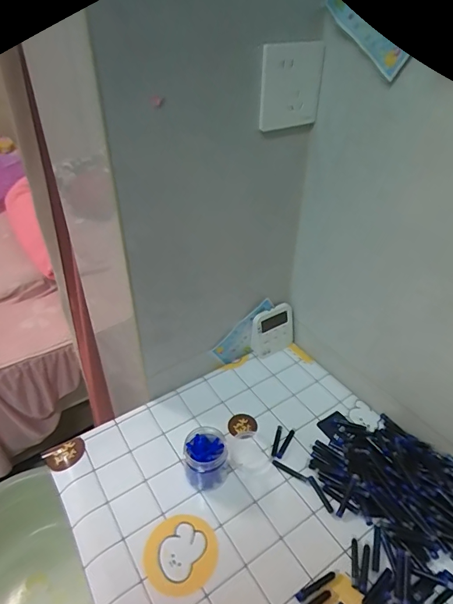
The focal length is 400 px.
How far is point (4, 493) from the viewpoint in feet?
3.42

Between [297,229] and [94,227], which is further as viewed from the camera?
[94,227]

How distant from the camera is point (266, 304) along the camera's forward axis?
640 millimetres

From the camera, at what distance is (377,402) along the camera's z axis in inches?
23.10

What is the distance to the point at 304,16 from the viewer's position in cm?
43.3

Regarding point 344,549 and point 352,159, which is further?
point 352,159

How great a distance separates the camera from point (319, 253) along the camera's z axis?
608 millimetres

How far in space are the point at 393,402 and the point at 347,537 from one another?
0.649 feet

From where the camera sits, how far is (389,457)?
1.656ft

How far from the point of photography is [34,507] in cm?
109.8

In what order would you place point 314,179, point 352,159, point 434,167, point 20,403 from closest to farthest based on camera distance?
point 434,167
point 352,159
point 314,179
point 20,403

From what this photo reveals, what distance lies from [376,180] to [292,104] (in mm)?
134

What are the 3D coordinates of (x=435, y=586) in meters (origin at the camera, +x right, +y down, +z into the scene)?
(0.212, 0.288, 0.408)

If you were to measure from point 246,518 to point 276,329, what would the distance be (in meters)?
0.29

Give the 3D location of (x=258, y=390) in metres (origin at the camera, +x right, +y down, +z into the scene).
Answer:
(0.049, 0.134, 0.612)

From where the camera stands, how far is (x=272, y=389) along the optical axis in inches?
24.14

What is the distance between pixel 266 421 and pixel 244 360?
12.6 centimetres

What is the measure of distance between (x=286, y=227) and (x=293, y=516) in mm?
394

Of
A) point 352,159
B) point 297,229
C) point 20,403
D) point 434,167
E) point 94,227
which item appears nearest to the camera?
point 434,167

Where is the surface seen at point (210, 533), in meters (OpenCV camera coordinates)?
(-0.018, 0.258, 0.448)

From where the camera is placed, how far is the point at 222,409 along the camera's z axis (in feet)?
1.91

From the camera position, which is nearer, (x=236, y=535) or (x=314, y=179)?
(x=236, y=535)

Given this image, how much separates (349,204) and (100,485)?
18.65 inches
